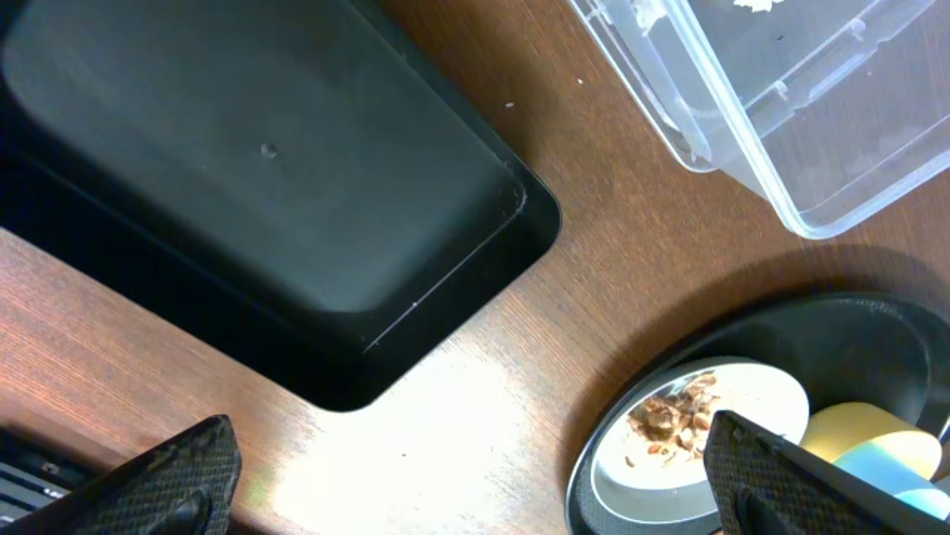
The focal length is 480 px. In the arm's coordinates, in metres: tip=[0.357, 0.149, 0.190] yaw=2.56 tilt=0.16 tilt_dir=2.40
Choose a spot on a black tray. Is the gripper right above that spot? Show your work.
Black tray: pixel (256, 170)
Spot straight below the gripper: (421, 164)
Offset right in the image ~ -0.090 m
Offset up in the image ~ 0.001 m
Image right, in the arm's axes = (cos(yaw), sin(yaw)) = (cos(2.56), sin(2.56)) = (-0.836, 0.549)
Image up, in the arm's axes = (-sin(yaw), cos(yaw)) = (-0.549, -0.836)
Move = offset right * image right + offset up * image up = -0.090 * (-0.836, 0.549) + 0.001 * (-0.549, -0.836) = (0.075, -0.050) m
Goal = tip + move = (0.357, 0.149) + (0.075, -0.050) = (0.432, 0.099) m
Distance to move = sqrt(0.075**2 + (-0.050)**2) = 0.090 m
Lined up (within 0.02 m)? 0.090 >= 0.02, so no
